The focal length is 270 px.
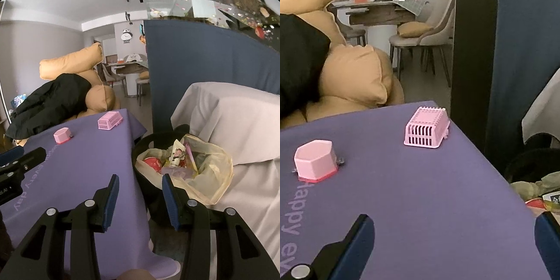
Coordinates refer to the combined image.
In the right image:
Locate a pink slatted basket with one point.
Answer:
[427,127]

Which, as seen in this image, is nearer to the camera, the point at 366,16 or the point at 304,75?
the point at 304,75

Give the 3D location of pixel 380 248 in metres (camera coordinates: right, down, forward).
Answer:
(-0.041, 0.107, 0.249)

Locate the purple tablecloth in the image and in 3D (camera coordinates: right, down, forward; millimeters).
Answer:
[413, 222], at (-8, 88, 276)

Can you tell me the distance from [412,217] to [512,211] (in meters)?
0.111

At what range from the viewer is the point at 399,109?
55.2 cm

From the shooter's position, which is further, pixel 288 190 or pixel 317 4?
pixel 317 4

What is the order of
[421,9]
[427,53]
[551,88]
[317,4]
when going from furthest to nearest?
[427,53] → [421,9] → [317,4] → [551,88]

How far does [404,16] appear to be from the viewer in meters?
2.516

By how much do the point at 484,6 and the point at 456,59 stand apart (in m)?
0.363

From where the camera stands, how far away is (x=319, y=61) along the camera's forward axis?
0.726 meters

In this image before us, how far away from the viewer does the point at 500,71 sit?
0.518m

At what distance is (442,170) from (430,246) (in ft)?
0.421

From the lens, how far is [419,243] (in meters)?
0.250

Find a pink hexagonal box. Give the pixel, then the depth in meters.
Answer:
(315,162), 0.343 meters

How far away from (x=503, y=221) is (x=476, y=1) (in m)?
0.551

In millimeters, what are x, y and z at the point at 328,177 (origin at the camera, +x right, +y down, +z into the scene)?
(-131, 51, 359)

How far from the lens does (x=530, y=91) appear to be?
0.541m

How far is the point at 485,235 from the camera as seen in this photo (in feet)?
0.820

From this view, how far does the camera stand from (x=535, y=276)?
0.198m
